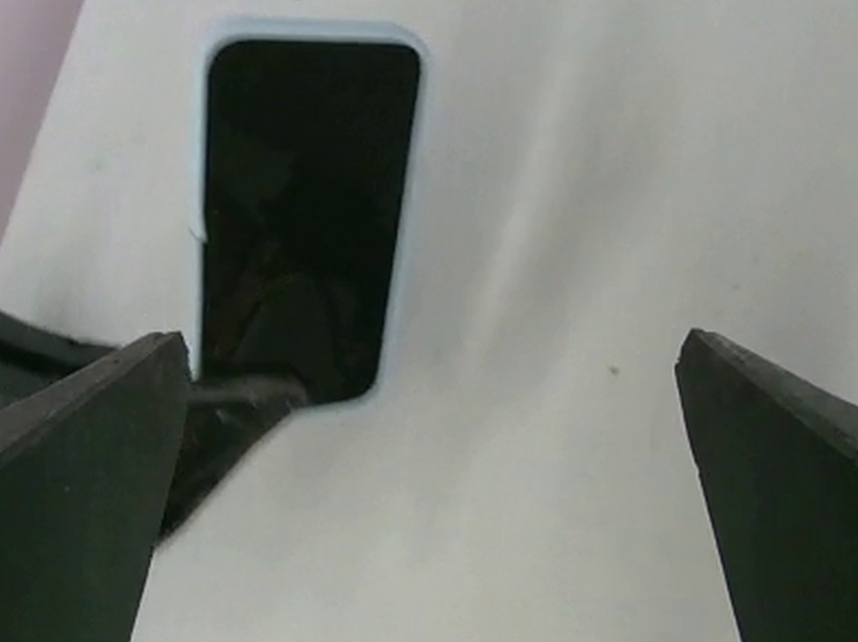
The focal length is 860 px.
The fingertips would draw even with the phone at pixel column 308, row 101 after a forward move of 12.7 cm.
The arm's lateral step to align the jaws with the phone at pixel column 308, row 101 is 4.0 cm left.
